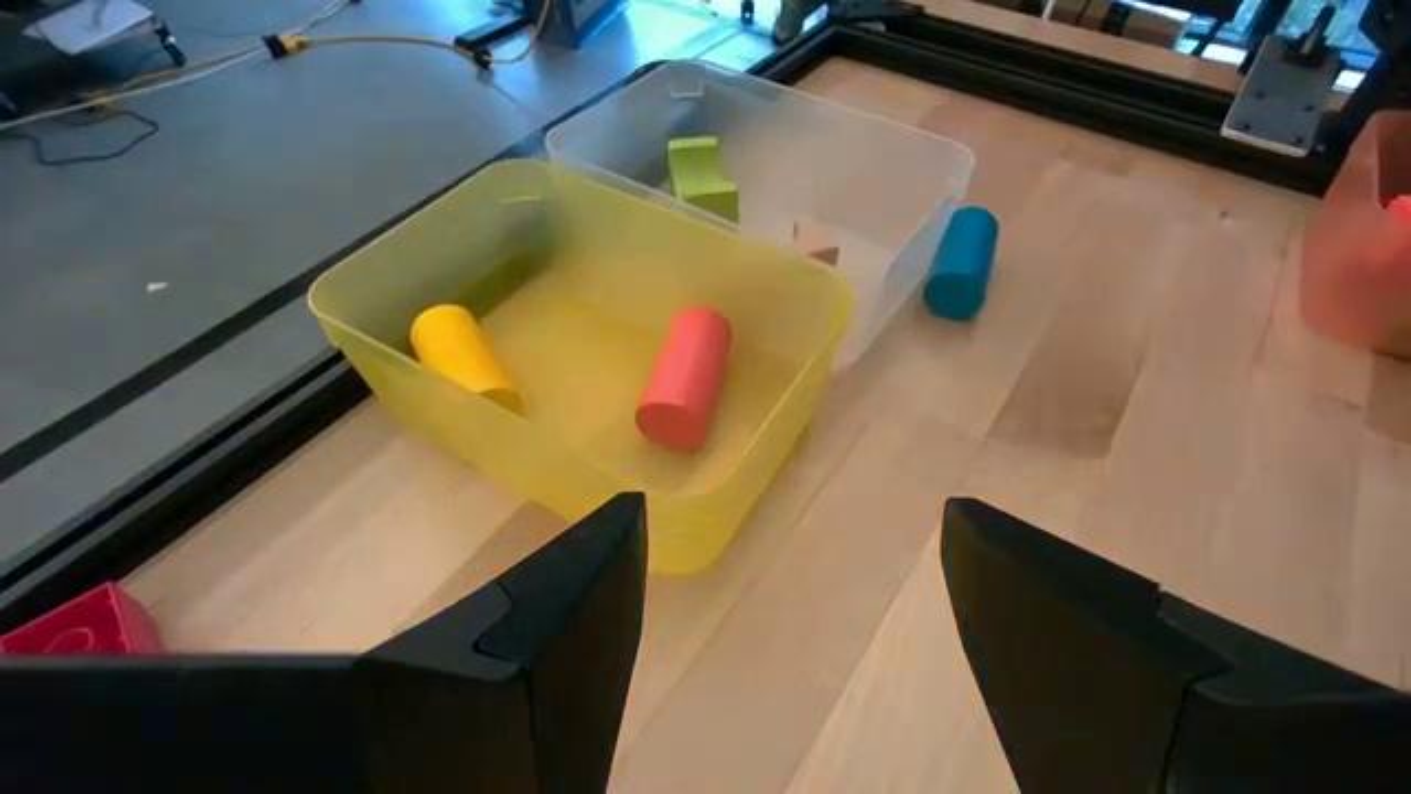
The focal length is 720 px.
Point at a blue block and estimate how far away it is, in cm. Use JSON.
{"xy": [962, 263], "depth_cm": 35.1}
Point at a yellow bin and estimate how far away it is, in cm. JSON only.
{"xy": [569, 261], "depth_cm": 35.9}
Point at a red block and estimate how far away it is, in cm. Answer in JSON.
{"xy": [100, 625], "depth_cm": 23.2}
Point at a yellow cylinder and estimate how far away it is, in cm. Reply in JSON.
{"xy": [448, 340], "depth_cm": 30.4}
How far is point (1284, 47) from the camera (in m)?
0.530
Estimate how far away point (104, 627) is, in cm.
23.2
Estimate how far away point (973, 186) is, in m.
0.448
